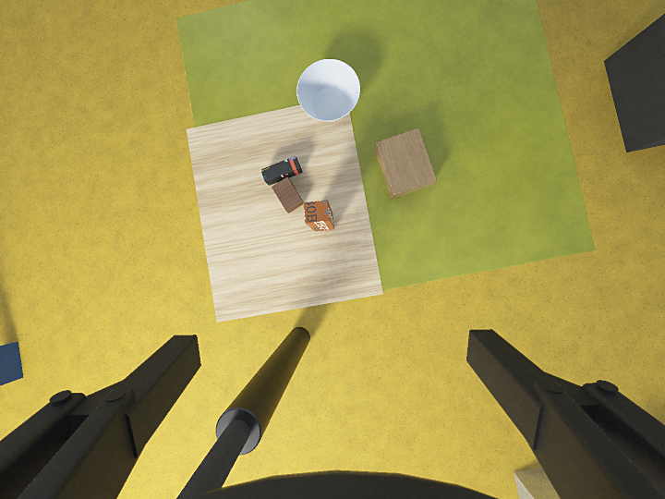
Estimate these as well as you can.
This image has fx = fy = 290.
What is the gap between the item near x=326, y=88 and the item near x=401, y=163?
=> Around 7.2 cm.
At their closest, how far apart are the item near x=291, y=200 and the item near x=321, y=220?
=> Around 2.9 cm.
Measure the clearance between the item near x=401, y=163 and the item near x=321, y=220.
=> Around 11.7 cm.
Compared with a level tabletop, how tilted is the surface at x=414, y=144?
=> Around 0°.
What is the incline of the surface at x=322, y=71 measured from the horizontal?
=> Around 65°.
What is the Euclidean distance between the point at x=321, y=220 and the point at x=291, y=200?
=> Around 13.3 cm.
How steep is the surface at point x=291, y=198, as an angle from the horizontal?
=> Around 0°.
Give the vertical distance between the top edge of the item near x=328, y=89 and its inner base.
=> Around 4.8 cm.
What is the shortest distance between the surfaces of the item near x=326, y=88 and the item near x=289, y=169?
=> Around 7.4 cm.
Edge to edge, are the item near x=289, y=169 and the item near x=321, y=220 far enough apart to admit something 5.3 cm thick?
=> Yes.
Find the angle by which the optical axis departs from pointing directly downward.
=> Around 4°.
